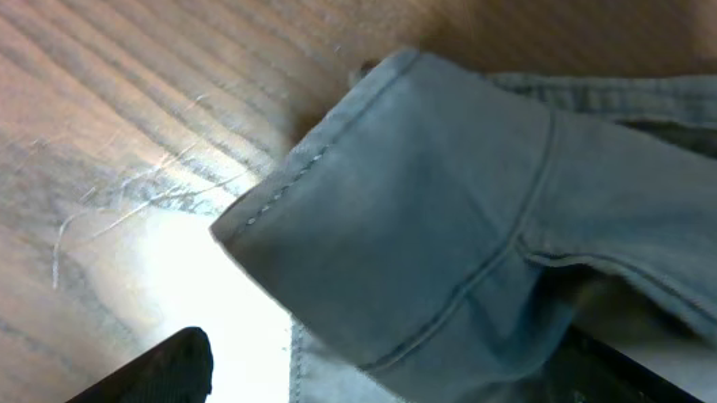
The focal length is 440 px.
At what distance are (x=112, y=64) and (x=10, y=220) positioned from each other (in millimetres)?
58

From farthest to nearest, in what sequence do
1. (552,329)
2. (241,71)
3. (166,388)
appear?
(241,71) → (552,329) → (166,388)

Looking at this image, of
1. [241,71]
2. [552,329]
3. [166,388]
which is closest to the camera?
[166,388]

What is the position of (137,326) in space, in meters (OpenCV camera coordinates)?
(-0.071, 0.040, 0.146)

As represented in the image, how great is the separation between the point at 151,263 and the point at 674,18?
17.6cm

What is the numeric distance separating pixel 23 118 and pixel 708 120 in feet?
0.66

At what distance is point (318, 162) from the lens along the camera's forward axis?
0.348 feet

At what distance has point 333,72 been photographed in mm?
128

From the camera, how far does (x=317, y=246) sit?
4.23 inches

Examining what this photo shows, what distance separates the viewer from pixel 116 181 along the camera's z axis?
135 mm

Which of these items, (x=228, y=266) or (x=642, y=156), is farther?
(x=228, y=266)

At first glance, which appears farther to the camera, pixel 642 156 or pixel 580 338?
pixel 642 156

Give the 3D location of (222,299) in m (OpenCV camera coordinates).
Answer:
(-0.044, 0.031, 0.144)

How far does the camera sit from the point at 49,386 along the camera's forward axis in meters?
0.15

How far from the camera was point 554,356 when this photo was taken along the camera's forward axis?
90 mm

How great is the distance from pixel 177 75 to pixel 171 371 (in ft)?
0.28

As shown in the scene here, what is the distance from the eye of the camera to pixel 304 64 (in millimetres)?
128

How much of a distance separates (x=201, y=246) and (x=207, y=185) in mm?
20

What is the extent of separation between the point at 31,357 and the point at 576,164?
0.18 meters

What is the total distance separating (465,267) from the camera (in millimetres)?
109

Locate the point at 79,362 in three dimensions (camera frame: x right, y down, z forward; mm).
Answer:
(-91, 53, 148)

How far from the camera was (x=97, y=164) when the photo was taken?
0.439 feet
